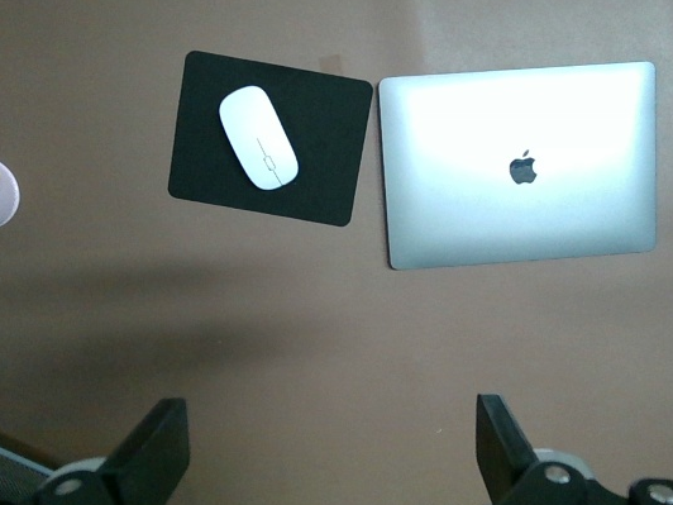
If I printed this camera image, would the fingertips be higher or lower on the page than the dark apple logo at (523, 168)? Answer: The fingertips are lower in the camera image.
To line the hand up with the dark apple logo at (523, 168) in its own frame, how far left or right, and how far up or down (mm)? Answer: The alignment correction needed for the dark apple logo at (523, 168) in the tool frame is 184 millimetres right and 87 millimetres up.
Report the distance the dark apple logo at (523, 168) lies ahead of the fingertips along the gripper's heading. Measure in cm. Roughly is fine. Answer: The dark apple logo at (523, 168) is 39 centimetres ahead.
